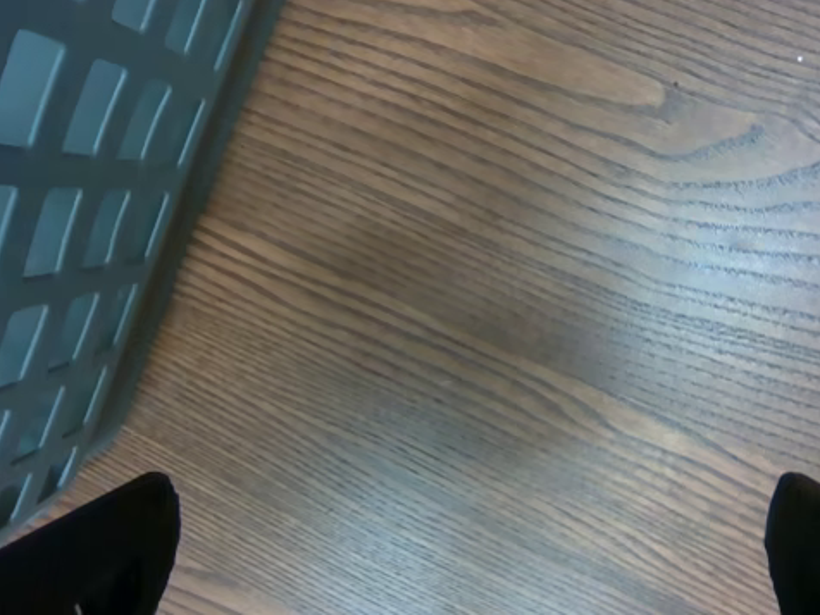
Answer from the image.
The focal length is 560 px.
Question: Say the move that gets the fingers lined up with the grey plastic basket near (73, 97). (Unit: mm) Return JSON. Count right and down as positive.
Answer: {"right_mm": -100, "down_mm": -58}

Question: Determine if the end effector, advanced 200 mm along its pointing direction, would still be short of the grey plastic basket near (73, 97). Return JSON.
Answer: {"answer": false}

